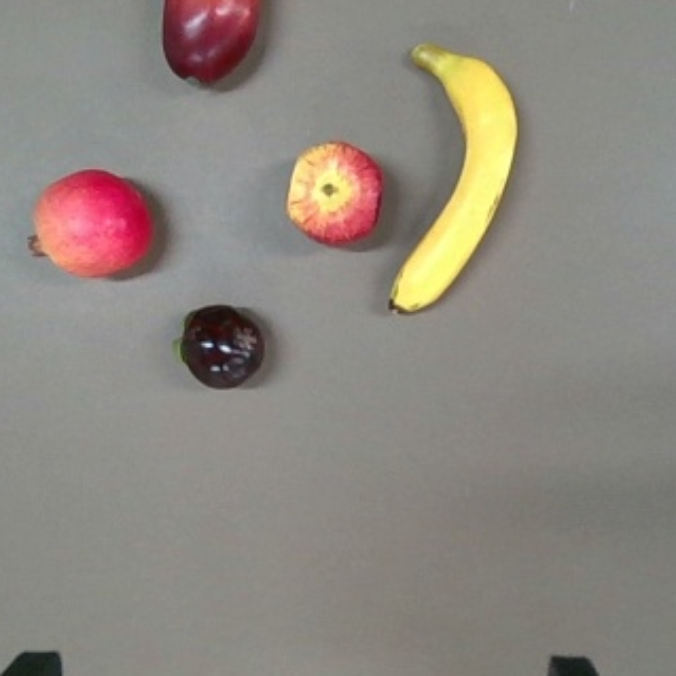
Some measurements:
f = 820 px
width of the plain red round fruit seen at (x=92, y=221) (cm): 8
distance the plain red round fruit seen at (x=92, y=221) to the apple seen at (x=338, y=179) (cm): 17
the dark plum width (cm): 6
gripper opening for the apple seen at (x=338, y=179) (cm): 6
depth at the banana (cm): 57
